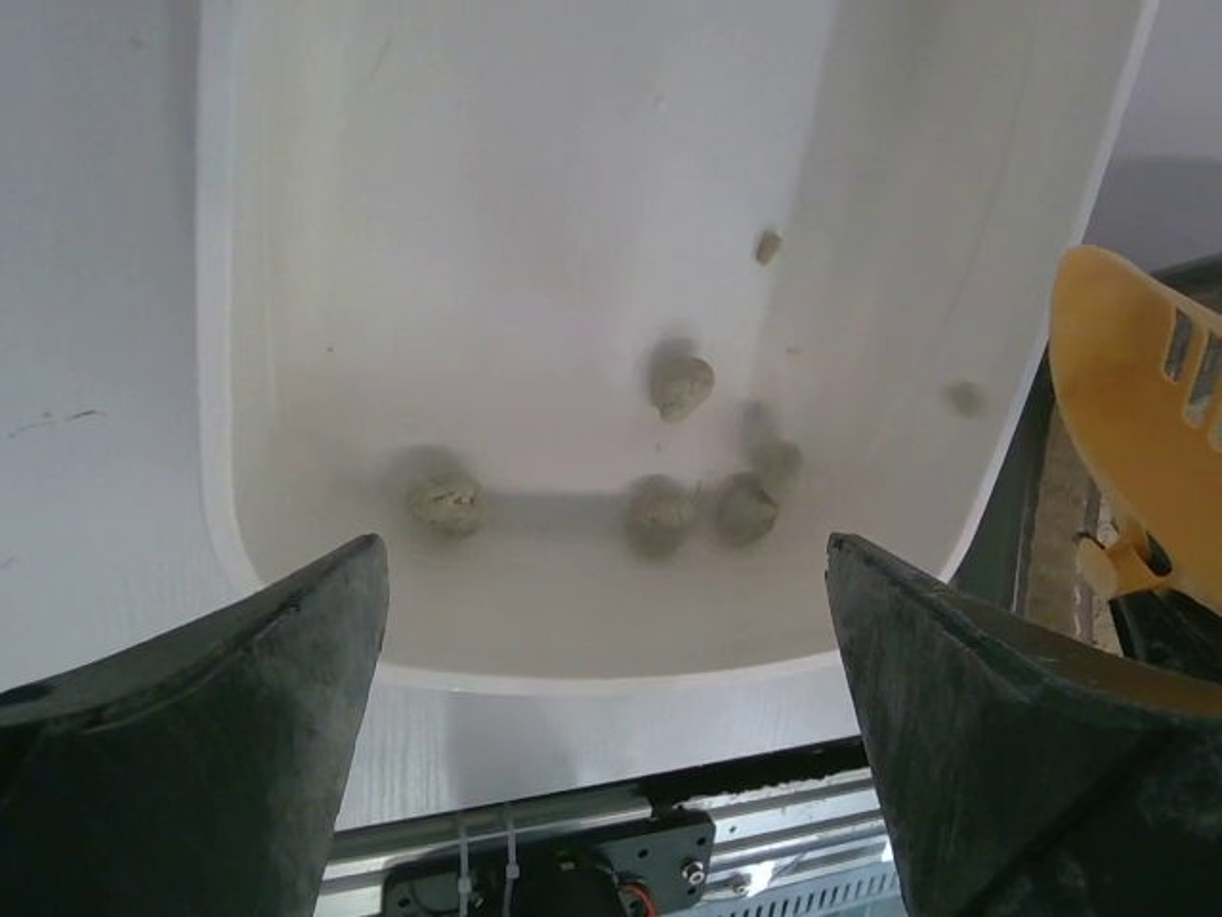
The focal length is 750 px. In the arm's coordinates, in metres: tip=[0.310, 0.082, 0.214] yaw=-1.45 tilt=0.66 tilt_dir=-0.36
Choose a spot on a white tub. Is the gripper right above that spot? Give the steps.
White tub: pixel (468, 205)
Spot straight below the gripper: (459, 376)
Gap right in the picture ~ 0.008 m
Gap up in the picture ~ 0.073 m
Picture right, in the arm's axes = (cos(yaw), sin(yaw)) = (cos(-1.45), sin(-1.45)) = (0.121, -0.993)
Picture up, in the arm's axes = (-sin(yaw), cos(yaw)) = (0.993, 0.121)
Move = gap right * picture right + gap up * picture up = 0.008 * (0.121, -0.993) + 0.073 * (0.993, 0.121) = (0.073, 0.001) m
New position = tip + move = (0.310, 0.082) + (0.073, 0.001) = (0.383, 0.083) m
Distance to move = sqrt(0.073**2 + 0.001**2) = 0.073 m
Lined up (within 0.02 m)? 0.073 >= 0.02, so no
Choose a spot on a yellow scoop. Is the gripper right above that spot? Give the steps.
Yellow scoop: pixel (1135, 377)
Spot straight below the gripper: (459, 376)
Gap right in the picture ~ 0.211 m
Gap up in the picture ~ 0.013 m
Picture right, in the arm's axes = (cos(yaw), sin(yaw)) = (cos(-1.45), sin(-1.45)) = (0.121, -0.993)
Picture up, in the arm's axes = (-sin(yaw), cos(yaw)) = (0.993, 0.121)
Move = gap right * picture right + gap up * picture up = 0.211 * (0.121, -0.993) + 0.013 * (0.993, 0.121) = (0.038, -0.208) m
New position = tip + move = (0.310, 0.082) + (0.038, -0.208) = (0.348, -0.126) m
Distance to move = sqrt(0.038**2 + (-0.208)**2) = 0.211 m
Lined up (within 0.02 m)? 0.211 >= 0.02, so no
